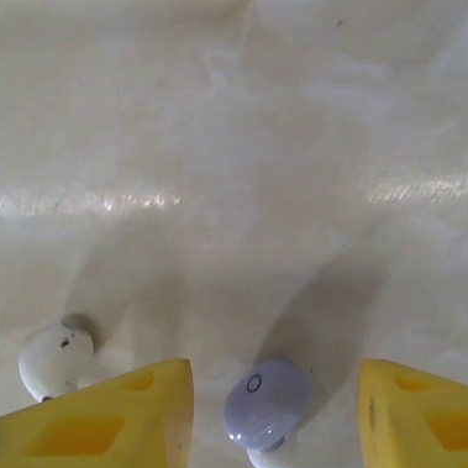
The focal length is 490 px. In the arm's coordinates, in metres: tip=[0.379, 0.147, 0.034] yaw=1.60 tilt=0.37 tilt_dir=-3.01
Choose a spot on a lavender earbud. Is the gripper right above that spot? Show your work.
Lavender earbud: at (264, 399)
Going straight down, the gripper lands at: (279, 336)
Gap right in the image ≈ -0.002 m
Gap up in the image ≈ -0.011 m
Image right, in the arm's axes = (cos(yaw), sin(yaw)) = (cos(1.60), sin(1.60)) = (-0.029, 1.000)
Image up, in the arm's axes = (-sin(yaw), cos(yaw)) = (-1.000, -0.029)
Move = gap right × image right + gap up × image up = -0.002 × (-0.029, 1.000) + (-0.011) × (-1.000, -0.029) = (0.011, -0.002) m
Target = tip + move = (0.379, 0.147) + (0.011, -0.002) = (0.390, 0.145) m
Length of the move = √(0.011² + (-0.002)²) = 0.011 m
Lined up (within 0.02 m)? 0.011 < 0.02, so yes
